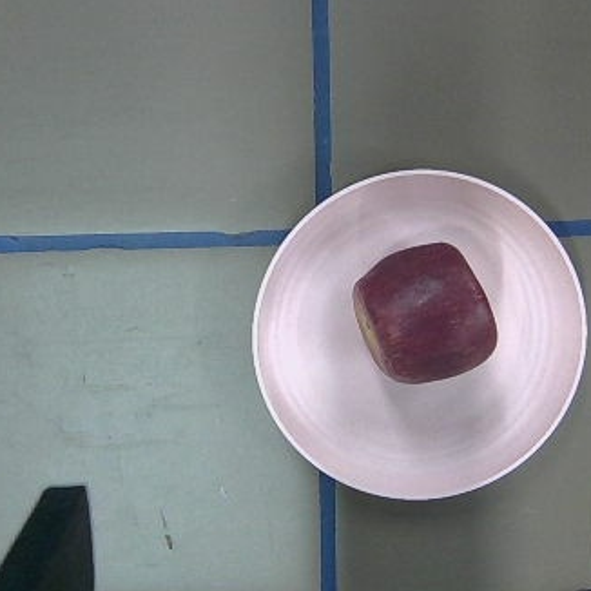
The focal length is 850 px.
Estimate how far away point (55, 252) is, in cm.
51.4
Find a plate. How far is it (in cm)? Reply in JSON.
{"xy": [414, 437], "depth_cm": 52.6}
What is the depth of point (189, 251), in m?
0.515
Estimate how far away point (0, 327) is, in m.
0.519
